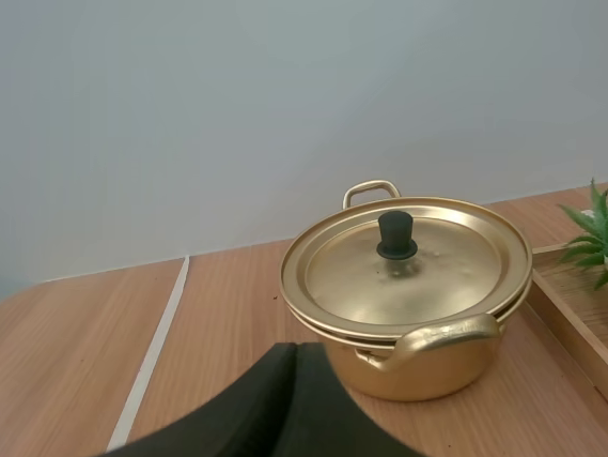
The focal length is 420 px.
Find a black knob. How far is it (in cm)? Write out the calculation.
Position in the image: (396, 246)
Edges: (396, 211), (396, 259)
Size in pixels = 259 - 211 = 48 px
Real size ≈ 3.2 cm
Distance from the camera = focal length × real size / size in pixels = 420 × 3.2 / 48 = 28.0 cm
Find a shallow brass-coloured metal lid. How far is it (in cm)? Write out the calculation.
Position in the image: (470, 264)
Edges: (284, 295), (520, 235)
Size in pixels = √((520 - 284)² + (295 - 235)²) = 244 px
Real size ≈ 16.7 cm
Distance from the camera = focal length × real size / size in pixels = 420 × 16.7 / 244 = 28.7 cm
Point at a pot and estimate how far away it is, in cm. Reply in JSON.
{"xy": [408, 286], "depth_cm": 25.6}
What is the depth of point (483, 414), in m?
0.258
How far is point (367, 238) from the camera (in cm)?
31.8
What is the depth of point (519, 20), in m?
0.410
